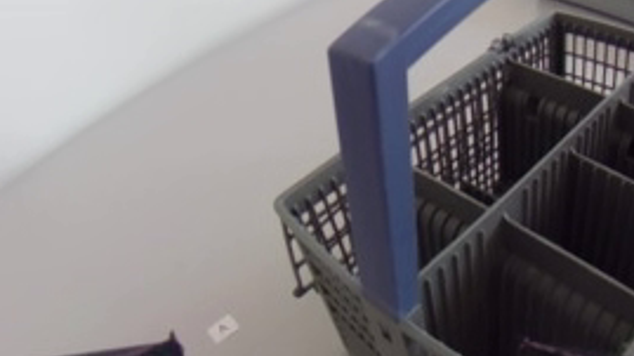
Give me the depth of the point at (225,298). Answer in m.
0.347 m
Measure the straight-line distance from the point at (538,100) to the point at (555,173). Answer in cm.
6.2 cm
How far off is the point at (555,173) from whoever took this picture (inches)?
8.7 in
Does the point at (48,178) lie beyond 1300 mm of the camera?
no
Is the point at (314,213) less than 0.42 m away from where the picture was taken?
yes
